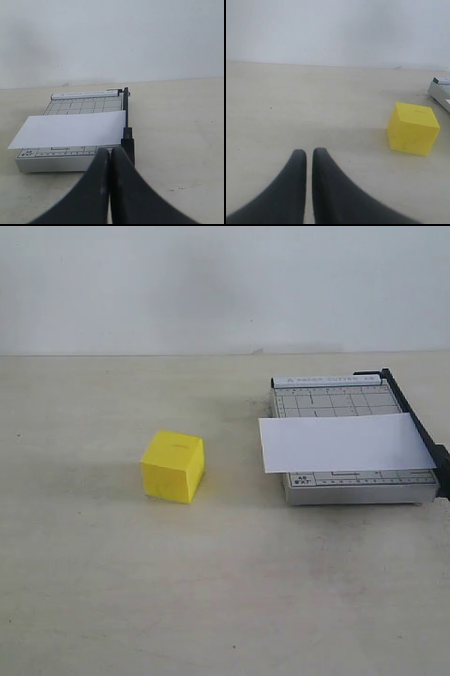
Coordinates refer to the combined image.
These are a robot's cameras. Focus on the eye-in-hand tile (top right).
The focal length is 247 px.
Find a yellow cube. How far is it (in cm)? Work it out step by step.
Position in the image: (412, 128)
Edge pixels: (388, 124), (437, 134)
Apparent size = √((437 - 388)² + (134 - 124)²) = 50 px
Actual size ≈ 8.5 cm
Depth = focal length · actual size / apparent size = 247 · 8.5 / 50 = 42.0 cm
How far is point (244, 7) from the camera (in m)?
0.609
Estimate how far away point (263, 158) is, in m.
0.368
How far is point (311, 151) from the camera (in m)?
0.393
